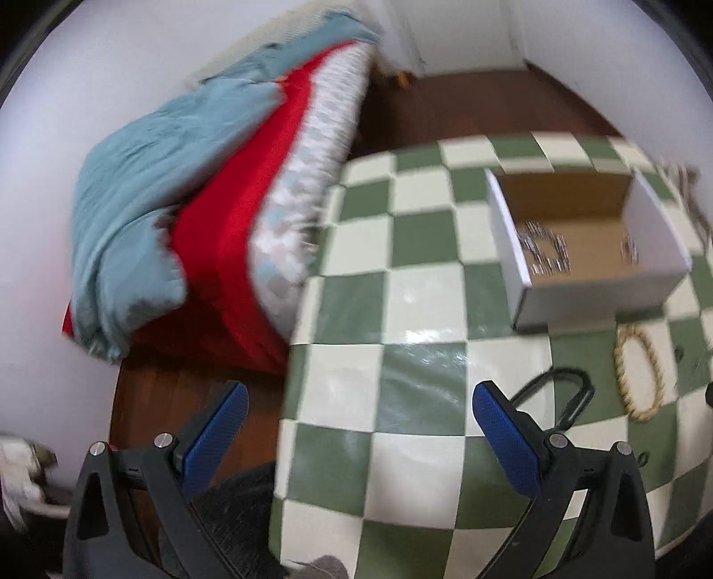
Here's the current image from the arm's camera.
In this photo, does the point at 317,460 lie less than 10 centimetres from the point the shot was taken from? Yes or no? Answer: no
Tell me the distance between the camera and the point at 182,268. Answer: around 36.0 centimetres
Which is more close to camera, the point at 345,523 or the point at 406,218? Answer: the point at 345,523
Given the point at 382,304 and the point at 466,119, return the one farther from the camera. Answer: the point at 466,119
